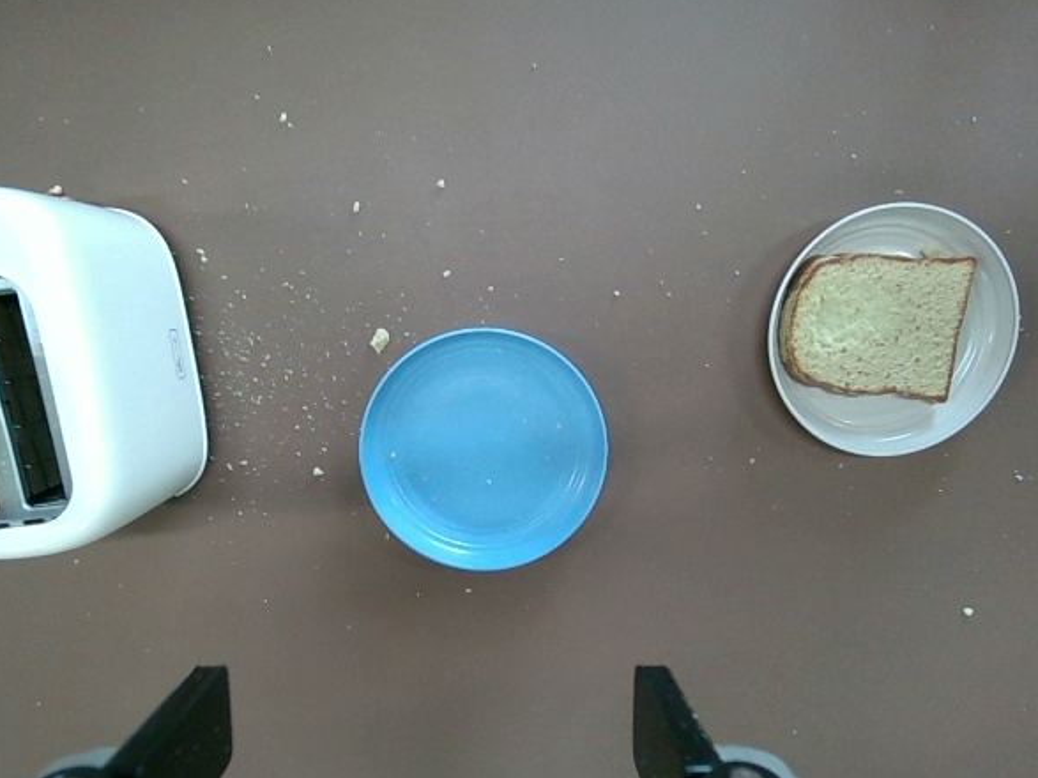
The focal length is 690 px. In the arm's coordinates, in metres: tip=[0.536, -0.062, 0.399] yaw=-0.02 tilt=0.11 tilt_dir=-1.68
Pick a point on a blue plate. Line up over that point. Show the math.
Blue plate: pixel (481, 444)
Spot straight below the gripper: (469, 400)
Offset right in the picture ≈ 0.009 m
Offset up in the picture ≈ -0.037 m
Picture right, in the arm's axes = (cos(yaw), sin(yaw)) = (cos(-0.02), sin(-0.02)) = (1.000, -0.020)
Picture up, in the arm's axes = (-sin(yaw), cos(yaw)) = (0.020, 1.000)
Move = offset right × picture right + offset up × picture up = 0.009 × (1.000, -0.020) + (-0.037) × (0.020, 1.000) = (0.008, -0.037) m
Target = tip + move = (0.536, -0.062) + (0.008, -0.037) = (0.544, -0.099) m
Length of the move = √(0.008² + (-0.037)²) = 0.038 m
Lined up before the move (within 0.02 m)? 0.038 ≥ 0.02, so no
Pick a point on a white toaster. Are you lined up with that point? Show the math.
White toaster: pixel (57, 290)
Spot straight below the gripper: (469, 400)
Offset right in the picture ≈ -0.232 m
Offset up in the picture ≈ 0.095 m
Picture right, in the arm's axes = (cos(yaw), sin(yaw)) = (cos(-0.02), sin(-0.02)) = (1.000, -0.020)
Picture up, in the arm's axes = (-sin(yaw), cos(yaw)) = (0.020, 1.000)
Move = offset right × picture right + offset up × picture up = -0.232 × (1.000, -0.020) + 0.095 × (0.020, 1.000) = (-0.230, 0.100) m
Target = tip + move = (0.536, -0.062) + (-0.230, 0.100) = (0.306, 0.038) m
Length of the move = √((-0.230)² + 0.100²) = 0.251 m
Lined up (within 0.02 m)? 0.251 ≥ 0.02, so no
